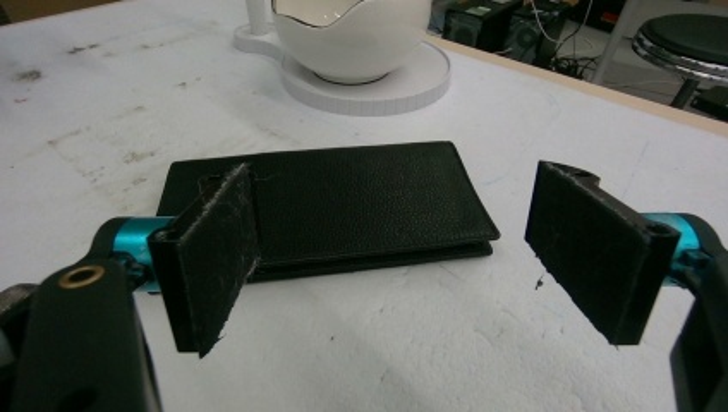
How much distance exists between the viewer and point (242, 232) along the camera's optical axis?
0.322 feet

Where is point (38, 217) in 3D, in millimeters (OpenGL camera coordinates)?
(-201, -7, -229)

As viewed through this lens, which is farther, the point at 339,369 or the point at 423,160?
the point at 423,160

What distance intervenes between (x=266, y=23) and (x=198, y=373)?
0.380 meters

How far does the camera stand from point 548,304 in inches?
7.42

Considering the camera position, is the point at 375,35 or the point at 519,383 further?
the point at 375,35

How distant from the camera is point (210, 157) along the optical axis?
0.275m

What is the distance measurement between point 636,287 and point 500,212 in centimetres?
16.6

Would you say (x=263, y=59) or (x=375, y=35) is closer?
(x=375, y=35)

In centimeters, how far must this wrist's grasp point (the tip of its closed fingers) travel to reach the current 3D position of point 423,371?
8.6

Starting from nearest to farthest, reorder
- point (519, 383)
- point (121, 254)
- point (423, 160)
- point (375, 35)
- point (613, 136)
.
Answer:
1. point (121, 254)
2. point (519, 383)
3. point (423, 160)
4. point (375, 35)
5. point (613, 136)

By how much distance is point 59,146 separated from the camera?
0.927 feet

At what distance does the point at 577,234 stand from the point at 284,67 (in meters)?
0.327

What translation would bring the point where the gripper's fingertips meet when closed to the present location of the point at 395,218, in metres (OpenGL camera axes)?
(0.009, -0.001, -0.093)

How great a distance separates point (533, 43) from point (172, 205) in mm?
1638

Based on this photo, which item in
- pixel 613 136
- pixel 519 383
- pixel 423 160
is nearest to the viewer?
pixel 519 383

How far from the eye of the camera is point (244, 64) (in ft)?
1.285

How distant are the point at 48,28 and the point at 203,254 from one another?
576 mm

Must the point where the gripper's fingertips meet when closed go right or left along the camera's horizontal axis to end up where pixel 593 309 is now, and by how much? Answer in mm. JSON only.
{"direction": "right", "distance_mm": 44}

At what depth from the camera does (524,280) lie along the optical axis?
0.199 meters

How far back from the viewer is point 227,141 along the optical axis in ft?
0.946

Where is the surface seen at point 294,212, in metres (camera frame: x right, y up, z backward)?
(-0.039, -0.004, -0.208)

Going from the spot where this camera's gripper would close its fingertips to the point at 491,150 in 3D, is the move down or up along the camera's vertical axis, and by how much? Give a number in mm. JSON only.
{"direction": "up", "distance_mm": 49}

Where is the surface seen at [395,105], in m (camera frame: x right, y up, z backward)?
(0.027, 0.085, -0.316)

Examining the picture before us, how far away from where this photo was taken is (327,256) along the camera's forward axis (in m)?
0.187

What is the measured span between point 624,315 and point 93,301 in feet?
0.325

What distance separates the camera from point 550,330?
0.178 meters
